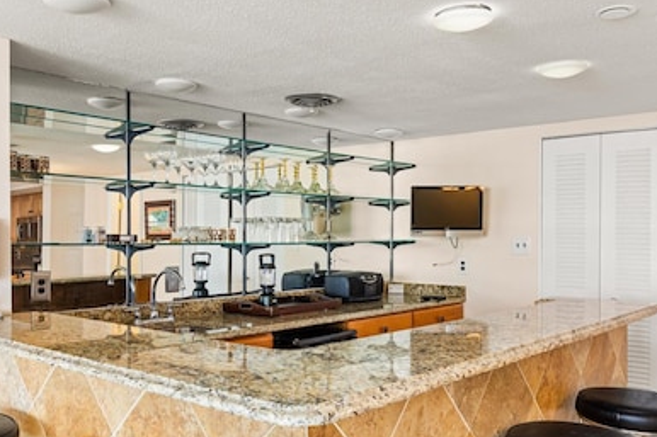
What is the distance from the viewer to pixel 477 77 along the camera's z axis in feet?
10.5

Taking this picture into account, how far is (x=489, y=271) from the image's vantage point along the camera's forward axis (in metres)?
4.83

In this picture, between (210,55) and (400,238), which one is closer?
(210,55)

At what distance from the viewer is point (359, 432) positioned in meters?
1.44

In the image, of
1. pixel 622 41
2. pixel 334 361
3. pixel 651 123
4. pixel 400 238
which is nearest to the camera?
pixel 334 361

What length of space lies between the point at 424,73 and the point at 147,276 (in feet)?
7.60

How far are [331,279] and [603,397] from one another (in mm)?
2171

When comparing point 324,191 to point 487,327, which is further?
point 324,191

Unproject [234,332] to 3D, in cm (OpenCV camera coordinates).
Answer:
(-46, 55, 299)

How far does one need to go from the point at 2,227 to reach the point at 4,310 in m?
0.34

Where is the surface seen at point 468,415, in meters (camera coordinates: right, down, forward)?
(0.42, 0.59, 1.88)

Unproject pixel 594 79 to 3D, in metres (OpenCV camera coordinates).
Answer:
(1.33, -0.70, 3.24)

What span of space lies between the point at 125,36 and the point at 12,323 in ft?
3.89

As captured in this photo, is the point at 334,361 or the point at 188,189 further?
the point at 188,189

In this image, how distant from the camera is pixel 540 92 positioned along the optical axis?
3546 mm

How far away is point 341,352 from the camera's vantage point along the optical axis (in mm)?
1665

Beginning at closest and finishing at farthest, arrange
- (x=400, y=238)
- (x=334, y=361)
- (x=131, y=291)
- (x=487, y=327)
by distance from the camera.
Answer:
(x=334, y=361)
(x=487, y=327)
(x=131, y=291)
(x=400, y=238)

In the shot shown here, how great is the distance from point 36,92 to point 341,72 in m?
1.69

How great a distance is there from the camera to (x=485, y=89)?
3443 mm

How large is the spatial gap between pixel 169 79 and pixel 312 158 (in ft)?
5.08

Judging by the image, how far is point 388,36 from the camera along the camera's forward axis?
254 centimetres

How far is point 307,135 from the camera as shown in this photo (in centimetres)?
485

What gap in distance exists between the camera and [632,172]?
162 inches
